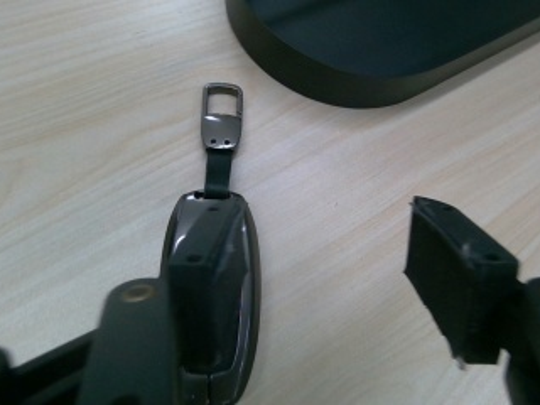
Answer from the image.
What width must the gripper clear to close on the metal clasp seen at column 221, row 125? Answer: roughly 2.0 cm
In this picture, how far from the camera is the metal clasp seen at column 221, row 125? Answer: Somewhere near 18.4 cm.
